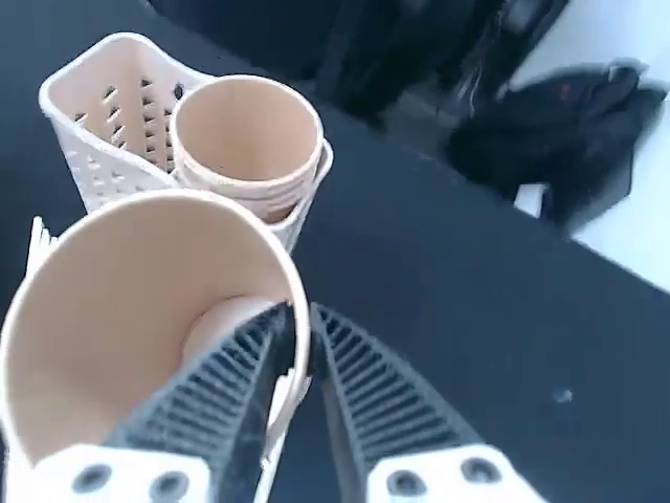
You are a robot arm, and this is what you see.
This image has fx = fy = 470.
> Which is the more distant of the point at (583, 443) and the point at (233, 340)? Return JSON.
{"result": "point at (583, 443)"}
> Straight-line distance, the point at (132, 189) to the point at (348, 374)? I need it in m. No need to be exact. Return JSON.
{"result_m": 0.21}
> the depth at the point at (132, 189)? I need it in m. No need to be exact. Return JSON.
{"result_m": 0.27}
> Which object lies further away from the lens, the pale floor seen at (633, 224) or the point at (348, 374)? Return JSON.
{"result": "pale floor seen at (633, 224)"}
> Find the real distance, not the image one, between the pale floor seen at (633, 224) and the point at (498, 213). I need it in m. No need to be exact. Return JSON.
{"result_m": 0.52}
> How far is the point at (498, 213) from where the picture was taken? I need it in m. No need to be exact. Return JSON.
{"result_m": 0.49}
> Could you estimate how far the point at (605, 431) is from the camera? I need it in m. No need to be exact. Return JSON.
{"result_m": 0.39}
